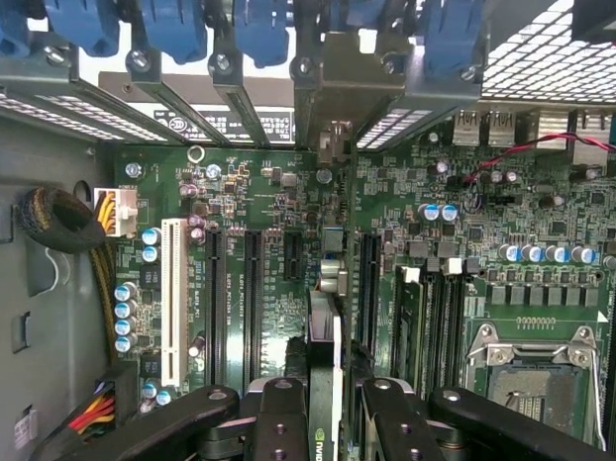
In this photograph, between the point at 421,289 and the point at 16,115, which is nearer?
the point at 16,115

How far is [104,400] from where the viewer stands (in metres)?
0.185

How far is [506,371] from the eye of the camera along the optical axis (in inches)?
8.46

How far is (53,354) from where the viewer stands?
168 mm

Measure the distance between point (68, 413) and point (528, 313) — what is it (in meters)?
0.239

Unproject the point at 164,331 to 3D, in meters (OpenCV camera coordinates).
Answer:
(-0.073, 0.052, 0.199)

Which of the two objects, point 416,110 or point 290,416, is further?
point 416,110

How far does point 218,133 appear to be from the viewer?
0.558 ft

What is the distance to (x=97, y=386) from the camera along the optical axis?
0.188m

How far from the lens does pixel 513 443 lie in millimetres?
81

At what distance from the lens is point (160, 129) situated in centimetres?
16.5

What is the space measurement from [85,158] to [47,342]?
0.087 metres

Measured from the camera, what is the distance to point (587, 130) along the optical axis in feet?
0.589

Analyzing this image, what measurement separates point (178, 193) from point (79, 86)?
0.106 meters

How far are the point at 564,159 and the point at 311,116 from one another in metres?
0.135

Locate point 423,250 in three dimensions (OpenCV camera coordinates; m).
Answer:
(0.061, 0.011, 0.208)

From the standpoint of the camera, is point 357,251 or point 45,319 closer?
point 45,319

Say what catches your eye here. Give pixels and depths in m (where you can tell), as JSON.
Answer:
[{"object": "gpu", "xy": [324, 327]}, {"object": "CPU socket", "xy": [531, 373], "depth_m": 0.215}]
